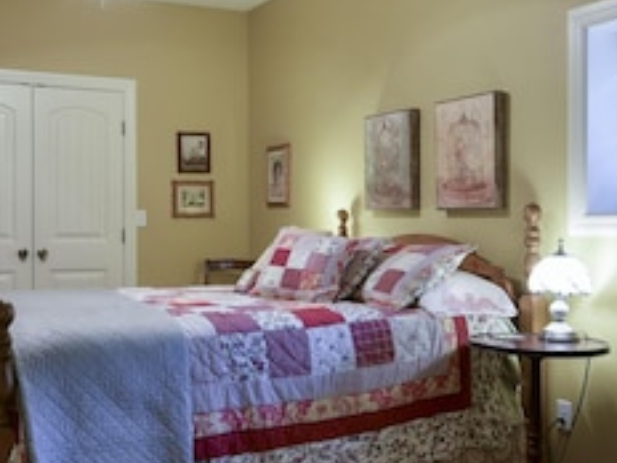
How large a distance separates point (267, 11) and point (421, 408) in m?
3.51

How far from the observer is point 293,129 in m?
5.62

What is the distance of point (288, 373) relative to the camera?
10.2 ft

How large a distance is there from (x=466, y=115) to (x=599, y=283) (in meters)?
1.05

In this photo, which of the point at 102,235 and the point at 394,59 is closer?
the point at 394,59

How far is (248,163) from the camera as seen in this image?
6262mm

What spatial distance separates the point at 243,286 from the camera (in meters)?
4.38

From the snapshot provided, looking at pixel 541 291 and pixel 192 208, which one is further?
pixel 192 208

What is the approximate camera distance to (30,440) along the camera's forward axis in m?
2.58

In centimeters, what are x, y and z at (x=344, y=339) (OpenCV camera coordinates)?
(13, 41, 323)

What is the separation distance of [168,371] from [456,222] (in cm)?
185

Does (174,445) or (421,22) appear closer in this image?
(174,445)

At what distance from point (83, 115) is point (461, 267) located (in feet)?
9.91

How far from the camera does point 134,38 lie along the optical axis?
19.4ft

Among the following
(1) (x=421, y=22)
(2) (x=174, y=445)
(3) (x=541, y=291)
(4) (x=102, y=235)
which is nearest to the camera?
(2) (x=174, y=445)

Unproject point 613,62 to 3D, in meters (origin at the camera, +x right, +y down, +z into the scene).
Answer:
(1.19, -0.66, 3.42)

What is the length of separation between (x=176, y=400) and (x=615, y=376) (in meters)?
1.67

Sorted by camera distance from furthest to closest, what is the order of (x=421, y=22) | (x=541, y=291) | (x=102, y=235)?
(x=102, y=235), (x=421, y=22), (x=541, y=291)

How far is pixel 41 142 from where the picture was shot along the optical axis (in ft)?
18.5

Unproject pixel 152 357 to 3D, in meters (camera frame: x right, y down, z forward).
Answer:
(-0.51, 0.42, 2.82)

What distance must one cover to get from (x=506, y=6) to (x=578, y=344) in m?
1.54

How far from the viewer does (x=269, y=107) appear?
5941mm

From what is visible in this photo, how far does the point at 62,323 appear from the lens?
291cm
